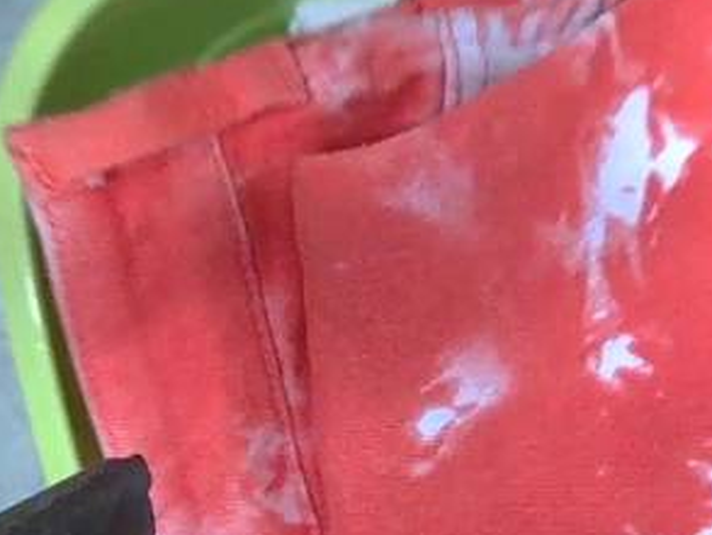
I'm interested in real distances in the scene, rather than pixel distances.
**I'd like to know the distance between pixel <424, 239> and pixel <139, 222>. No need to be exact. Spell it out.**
six centimetres

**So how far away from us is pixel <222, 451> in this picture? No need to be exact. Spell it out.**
twenty-three centimetres

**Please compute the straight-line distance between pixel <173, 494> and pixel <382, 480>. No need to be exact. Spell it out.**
five centimetres

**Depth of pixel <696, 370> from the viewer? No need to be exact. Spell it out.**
twenty-four centimetres

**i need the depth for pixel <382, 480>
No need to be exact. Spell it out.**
twenty-two centimetres

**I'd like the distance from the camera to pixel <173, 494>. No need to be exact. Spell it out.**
twenty-three centimetres

